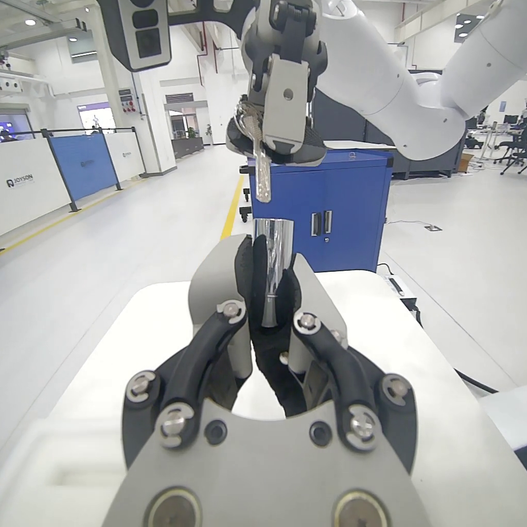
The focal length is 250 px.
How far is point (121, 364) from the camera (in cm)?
40.6
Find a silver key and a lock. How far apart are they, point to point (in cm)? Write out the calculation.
Silver key: pixel (264, 172), depth: about 12.9 cm
Lock: pixel (272, 262), depth: about 10.8 cm
Gap in the image plane: about 4.7 cm
Depth gap = 12.9 - 10.8 = 2.1 cm
Straight-line distance = sqrt(gap in the image plane^2 + depth gap^2) = sqrt(4.7^2 + 2.1^2) = 5.1 cm
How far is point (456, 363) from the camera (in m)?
1.110
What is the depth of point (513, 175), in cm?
407.4
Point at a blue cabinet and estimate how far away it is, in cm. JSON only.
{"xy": [346, 210], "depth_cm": 112.0}
